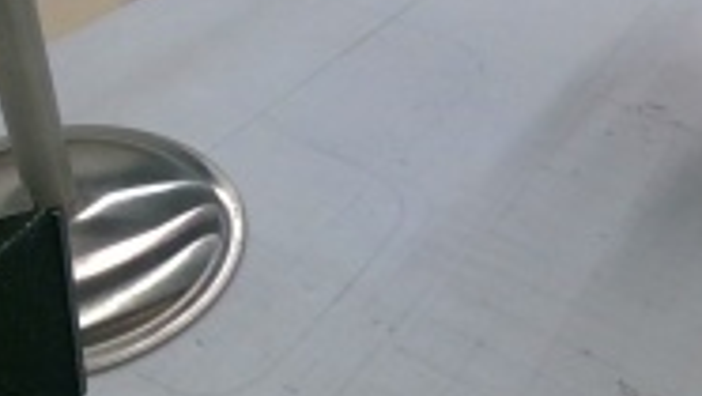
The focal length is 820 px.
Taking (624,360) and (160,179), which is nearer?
(624,360)

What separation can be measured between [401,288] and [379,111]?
0.124 metres

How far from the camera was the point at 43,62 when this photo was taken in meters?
0.287

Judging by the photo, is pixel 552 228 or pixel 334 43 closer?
pixel 552 228

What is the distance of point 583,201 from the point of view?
0.377 meters

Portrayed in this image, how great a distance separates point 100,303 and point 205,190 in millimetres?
75

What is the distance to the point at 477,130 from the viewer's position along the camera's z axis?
1.363ft

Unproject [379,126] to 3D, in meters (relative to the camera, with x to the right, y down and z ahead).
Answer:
(0.015, -0.036, 0.412)

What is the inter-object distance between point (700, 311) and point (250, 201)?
0.195m

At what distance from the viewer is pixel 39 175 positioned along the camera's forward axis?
0.310 meters

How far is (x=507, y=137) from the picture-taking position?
0.412m

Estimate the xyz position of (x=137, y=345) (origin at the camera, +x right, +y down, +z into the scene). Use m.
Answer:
(-0.076, 0.052, 0.296)

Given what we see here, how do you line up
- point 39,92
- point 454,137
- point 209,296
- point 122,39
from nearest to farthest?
point 39,92, point 209,296, point 454,137, point 122,39

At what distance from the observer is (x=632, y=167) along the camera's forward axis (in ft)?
1.306

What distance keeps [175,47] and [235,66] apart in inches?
1.52

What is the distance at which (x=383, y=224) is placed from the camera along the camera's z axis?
357 millimetres

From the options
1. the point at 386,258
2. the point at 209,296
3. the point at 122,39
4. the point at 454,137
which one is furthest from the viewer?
the point at 122,39

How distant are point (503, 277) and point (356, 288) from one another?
61 millimetres

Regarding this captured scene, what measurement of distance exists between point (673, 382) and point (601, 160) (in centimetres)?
13.5

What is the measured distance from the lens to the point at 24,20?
272 mm

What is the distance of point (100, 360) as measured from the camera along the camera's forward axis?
0.289 meters

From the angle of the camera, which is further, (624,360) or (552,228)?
(552,228)

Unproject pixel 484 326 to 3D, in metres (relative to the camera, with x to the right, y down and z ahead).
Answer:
(0.052, 0.049, 0.315)
